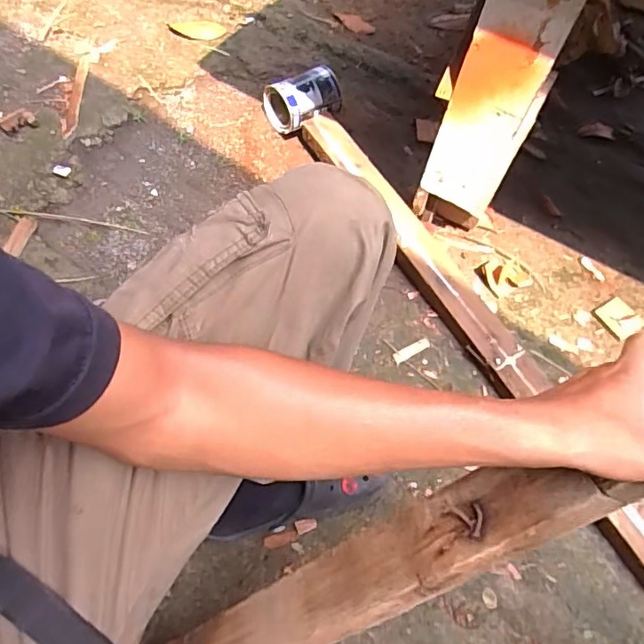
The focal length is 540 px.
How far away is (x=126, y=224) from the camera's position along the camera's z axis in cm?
93.3

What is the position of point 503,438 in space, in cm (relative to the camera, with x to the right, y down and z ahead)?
(11.4, 6.9, 36.8)

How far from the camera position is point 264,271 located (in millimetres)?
371

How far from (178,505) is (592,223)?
3.084 ft

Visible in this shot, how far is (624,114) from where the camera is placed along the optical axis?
1.186m

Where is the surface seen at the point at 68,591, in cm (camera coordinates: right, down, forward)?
(-16.5, 16.8, 37.8)

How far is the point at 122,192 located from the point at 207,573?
2.100 ft

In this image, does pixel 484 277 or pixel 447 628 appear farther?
pixel 484 277

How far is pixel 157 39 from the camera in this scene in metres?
1.142

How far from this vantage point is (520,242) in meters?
0.996

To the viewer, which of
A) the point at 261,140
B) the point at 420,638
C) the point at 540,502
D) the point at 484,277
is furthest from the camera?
the point at 261,140

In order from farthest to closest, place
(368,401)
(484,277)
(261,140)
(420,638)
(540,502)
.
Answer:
1. (261,140)
2. (484,277)
3. (420,638)
4. (540,502)
5. (368,401)

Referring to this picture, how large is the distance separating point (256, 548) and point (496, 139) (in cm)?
64.0

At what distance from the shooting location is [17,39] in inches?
43.18

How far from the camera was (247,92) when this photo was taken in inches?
44.86

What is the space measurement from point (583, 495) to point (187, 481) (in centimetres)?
27.9

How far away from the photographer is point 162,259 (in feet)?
1.256

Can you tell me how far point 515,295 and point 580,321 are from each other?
0.371ft

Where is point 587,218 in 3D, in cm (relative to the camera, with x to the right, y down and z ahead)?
(50.7, -20.9, 103.7)

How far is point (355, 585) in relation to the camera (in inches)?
19.91

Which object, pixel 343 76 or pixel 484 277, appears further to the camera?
pixel 343 76

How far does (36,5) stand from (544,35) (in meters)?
1.177

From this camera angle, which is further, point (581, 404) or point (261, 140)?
point (261, 140)
